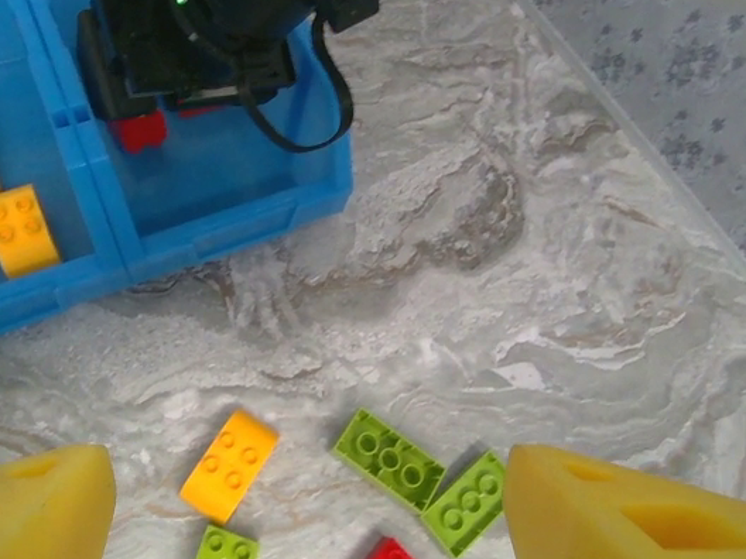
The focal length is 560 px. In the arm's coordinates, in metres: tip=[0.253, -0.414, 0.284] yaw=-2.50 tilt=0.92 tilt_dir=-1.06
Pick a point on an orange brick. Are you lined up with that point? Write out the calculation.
Orange brick: at (229, 465)
Where the gripper would land, going straight down: (235, 522)
Gap right in the image ≈ -0.006 m
Gap up in the image ≈ 0.030 m
Image right, in the arm's axes = (cos(yaw), sin(yaw)) = (cos(-2.50), sin(-2.50)) = (-0.801, -0.598)
Image up, in the arm's axes = (-sin(yaw), cos(yaw)) = (0.598, -0.801)
Move = gap right × image right + gap up × image up = -0.006 × (-0.801, -0.598) + 0.030 × (0.598, -0.801) = (0.023, -0.020) m
Target = tip + move = (0.253, -0.414) + (0.023, -0.020) = (0.276, -0.434) m
Distance to move = √(0.023² + (-0.020)²) = 0.030 m
Lined up (within 0.02 m)? 0.030 ≥ 0.02, so no
